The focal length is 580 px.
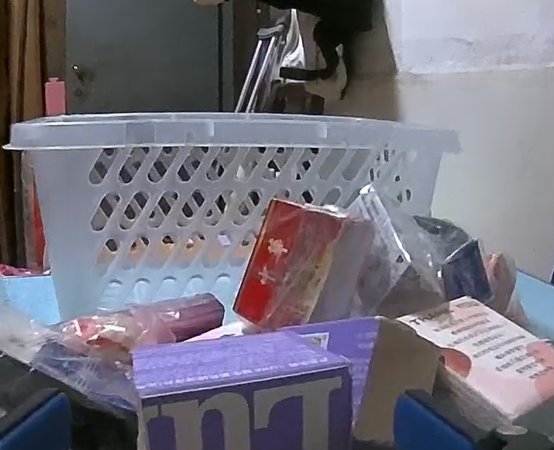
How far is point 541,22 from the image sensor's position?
3.017 feet

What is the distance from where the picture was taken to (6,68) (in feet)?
7.715

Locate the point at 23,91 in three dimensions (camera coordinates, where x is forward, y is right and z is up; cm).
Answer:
(246.6, -116.6, 64.3)

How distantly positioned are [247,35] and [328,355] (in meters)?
2.647

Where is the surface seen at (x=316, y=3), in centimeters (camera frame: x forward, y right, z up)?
(136.4, 10.4, 55.1)

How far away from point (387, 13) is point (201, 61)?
5.088ft

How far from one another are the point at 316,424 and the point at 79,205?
0.220m

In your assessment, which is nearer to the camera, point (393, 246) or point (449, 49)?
point (393, 246)

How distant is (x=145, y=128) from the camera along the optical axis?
0.302 meters

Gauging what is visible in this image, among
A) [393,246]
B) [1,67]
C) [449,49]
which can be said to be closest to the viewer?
[393,246]

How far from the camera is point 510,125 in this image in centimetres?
103.1

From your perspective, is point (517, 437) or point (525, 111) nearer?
point (517, 437)

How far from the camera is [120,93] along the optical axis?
104.17 inches

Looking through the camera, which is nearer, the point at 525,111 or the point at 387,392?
the point at 387,392

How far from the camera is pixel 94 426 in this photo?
0.162 meters

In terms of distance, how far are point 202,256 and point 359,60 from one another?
4.344ft

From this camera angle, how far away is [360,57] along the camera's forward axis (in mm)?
1535

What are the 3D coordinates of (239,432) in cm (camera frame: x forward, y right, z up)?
(13.5, -0.9, -5.1)

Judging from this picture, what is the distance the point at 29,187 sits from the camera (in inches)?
95.16

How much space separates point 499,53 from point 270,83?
3.370ft

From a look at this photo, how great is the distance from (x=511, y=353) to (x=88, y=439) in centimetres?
15.0

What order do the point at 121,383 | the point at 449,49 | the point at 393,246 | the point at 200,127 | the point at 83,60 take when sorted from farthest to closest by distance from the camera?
the point at 83,60 → the point at 449,49 → the point at 200,127 → the point at 393,246 → the point at 121,383

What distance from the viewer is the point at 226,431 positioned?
0.134m
